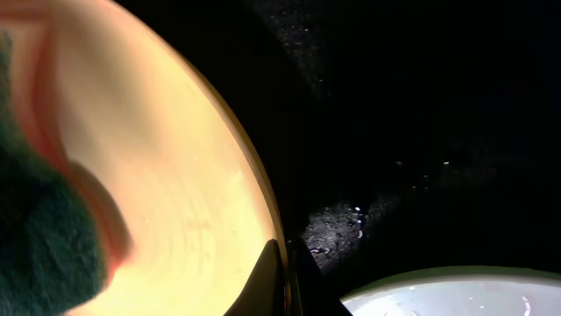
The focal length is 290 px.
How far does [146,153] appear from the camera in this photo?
0.113m

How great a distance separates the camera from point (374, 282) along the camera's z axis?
0.103 m

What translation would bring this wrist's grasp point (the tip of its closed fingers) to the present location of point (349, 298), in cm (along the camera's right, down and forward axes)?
(2.6, 1.6, 0.7)

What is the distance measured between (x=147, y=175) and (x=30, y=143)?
0.055 meters

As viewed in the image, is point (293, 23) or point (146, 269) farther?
point (146, 269)

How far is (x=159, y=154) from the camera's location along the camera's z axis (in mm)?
112

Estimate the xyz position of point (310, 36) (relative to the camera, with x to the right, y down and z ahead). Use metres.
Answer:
(0.010, -0.037, 0.086)

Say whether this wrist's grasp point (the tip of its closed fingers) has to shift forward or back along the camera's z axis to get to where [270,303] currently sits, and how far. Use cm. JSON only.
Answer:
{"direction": "back", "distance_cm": 3.4}

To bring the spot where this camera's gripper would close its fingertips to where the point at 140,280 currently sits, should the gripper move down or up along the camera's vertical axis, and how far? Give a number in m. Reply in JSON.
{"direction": "down", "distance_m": 0.024}

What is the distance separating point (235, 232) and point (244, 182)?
0.86 inches

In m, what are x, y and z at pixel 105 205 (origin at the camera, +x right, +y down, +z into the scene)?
(-0.077, 0.022, 0.126)

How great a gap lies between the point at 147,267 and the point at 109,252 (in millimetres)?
20

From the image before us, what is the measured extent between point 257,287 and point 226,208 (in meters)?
0.047

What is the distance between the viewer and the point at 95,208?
0.418ft

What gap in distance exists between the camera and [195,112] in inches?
4.01

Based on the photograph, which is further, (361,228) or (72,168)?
(72,168)

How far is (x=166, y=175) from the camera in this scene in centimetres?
11.4

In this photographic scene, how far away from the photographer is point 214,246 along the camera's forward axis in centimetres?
11.7

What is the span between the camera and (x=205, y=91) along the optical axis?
9.9 cm

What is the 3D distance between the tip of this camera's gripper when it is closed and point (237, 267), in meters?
0.028

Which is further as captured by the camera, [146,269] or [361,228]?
[146,269]

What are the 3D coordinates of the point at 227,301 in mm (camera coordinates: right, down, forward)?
(-22, 62, 122)

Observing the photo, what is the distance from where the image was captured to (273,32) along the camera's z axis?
0.088 meters

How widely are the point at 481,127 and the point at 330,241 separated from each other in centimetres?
6.2

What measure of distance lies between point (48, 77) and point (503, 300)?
182mm
